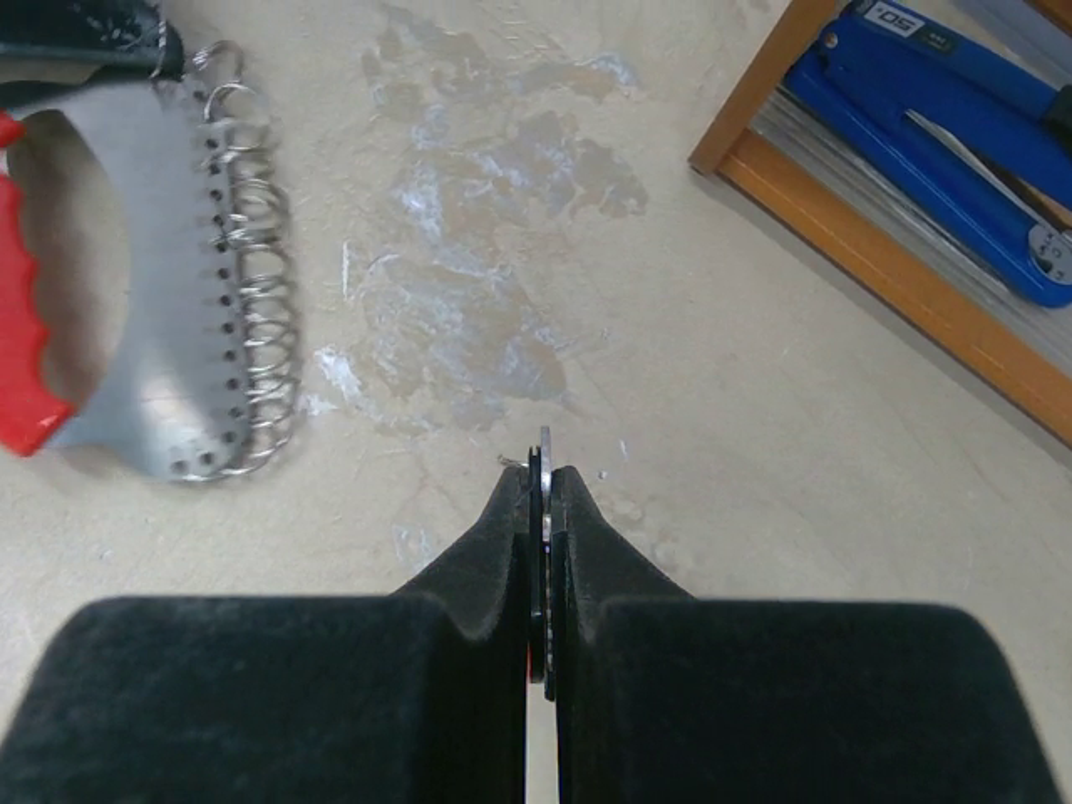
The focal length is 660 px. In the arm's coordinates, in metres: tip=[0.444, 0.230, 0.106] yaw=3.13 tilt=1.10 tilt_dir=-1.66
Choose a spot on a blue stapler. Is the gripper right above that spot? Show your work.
Blue stapler: pixel (935, 109)
Spot straight below the gripper: (509, 506)
Offset right in the image: about 0.159 m
Offset up in the image: about 0.147 m
Image right, in the arm's axes = (cos(yaw), sin(yaw)) = (cos(3.13), sin(3.13)) = (-1.000, 0.012)
Image up, in the arm's axes = (-sin(yaw), cos(yaw)) = (-0.012, -1.000)
Move = offset right * image right + offset up * image up = 0.159 * (-1.000, 0.012) + 0.147 * (-0.012, -1.000) = (-0.161, -0.145) m
Goal = tip + move = (0.444, 0.230) + (-0.161, -0.145) = (0.283, 0.085) m
Distance to move = sqrt((-0.161)^2 + (-0.145)^2) = 0.217 m
Lined up (within 0.02 m)? 0.217 >= 0.02, so no
